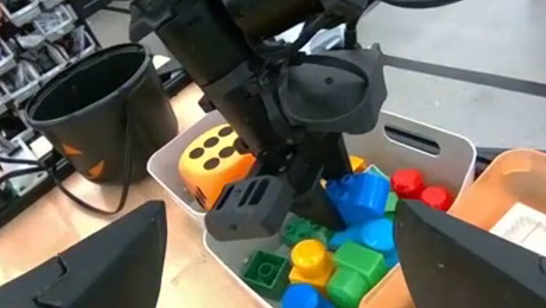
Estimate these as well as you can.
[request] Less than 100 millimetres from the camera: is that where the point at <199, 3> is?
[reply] No
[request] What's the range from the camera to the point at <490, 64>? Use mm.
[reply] 1891
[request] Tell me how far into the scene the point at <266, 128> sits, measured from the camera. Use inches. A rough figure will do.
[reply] 12
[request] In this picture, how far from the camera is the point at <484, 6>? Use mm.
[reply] 2219
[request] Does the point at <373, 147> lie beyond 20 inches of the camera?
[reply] No
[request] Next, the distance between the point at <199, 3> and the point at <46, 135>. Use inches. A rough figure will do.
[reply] 14
